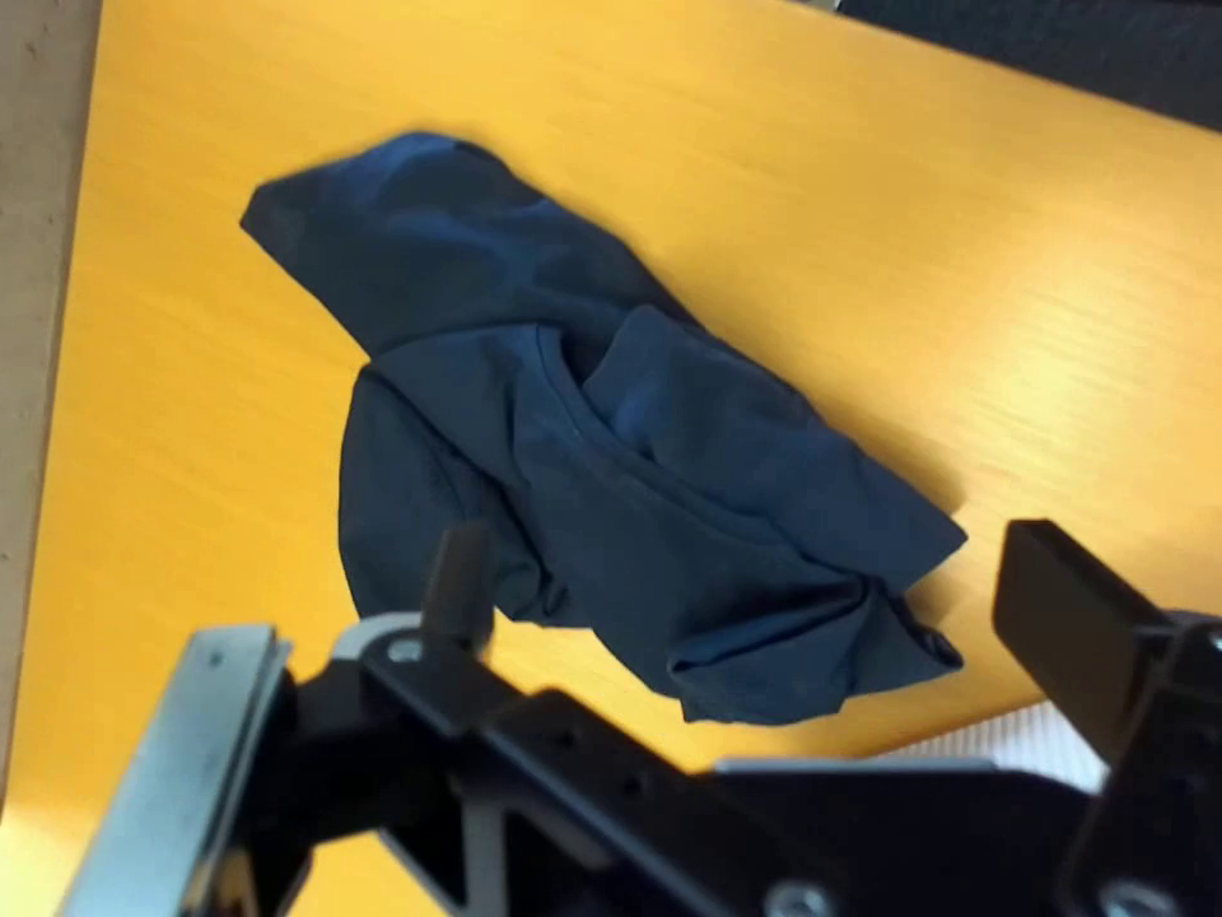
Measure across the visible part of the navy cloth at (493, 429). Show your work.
Actual size: about 42.9 cm
Edge pixels: (242, 220), (834, 714)
Size in pixels = sqrt((834 - 242)^2 + (714 - 220)^2) = 771 px
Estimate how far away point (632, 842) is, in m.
0.078
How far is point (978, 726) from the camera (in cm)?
46.7
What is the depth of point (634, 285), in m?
0.466
